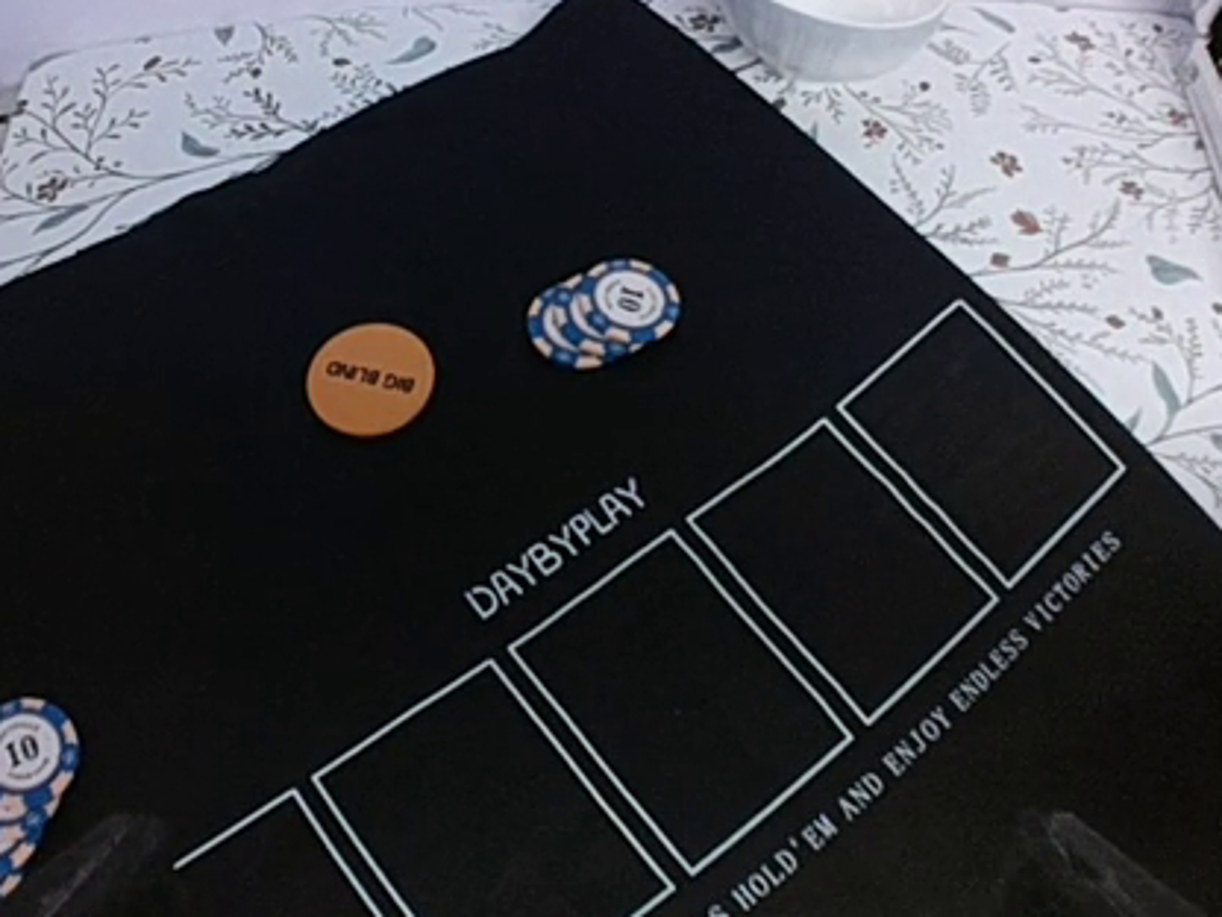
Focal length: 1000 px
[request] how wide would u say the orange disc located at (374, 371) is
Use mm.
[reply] That'd be about 47 mm.
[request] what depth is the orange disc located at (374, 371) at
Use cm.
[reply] 37.2 cm or so.
